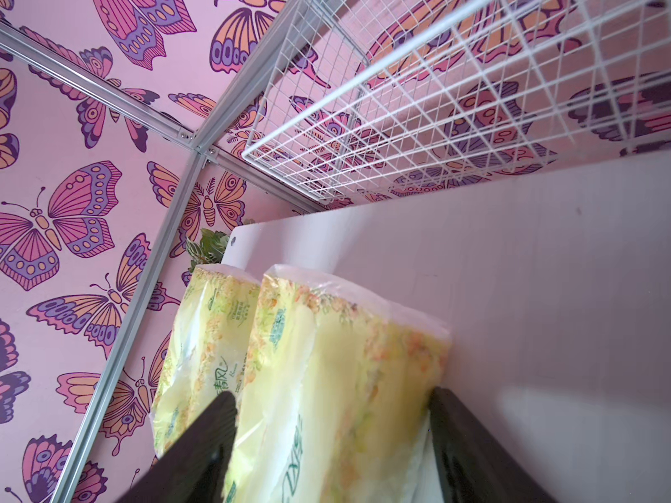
The distance between the camera and pixel (57, 34) comes out to 45.8 cm.
The camera sees pixel (133, 251) at a depth of 61.1 cm.
The camera sees pixel (254, 67) at a depth of 34.2 cm.
Looking through the camera, pixel (544, 340) is about 8.7 cm away.
Measured from the camera, the farther of pixel (295, 93) and pixel (519, 369) is pixel (295, 93).
Pixel (454, 312) lies at roughly 11.2 cm from the camera.
Going straight from pixel (133, 251) to pixel (544, 340) covers 72.7 cm.
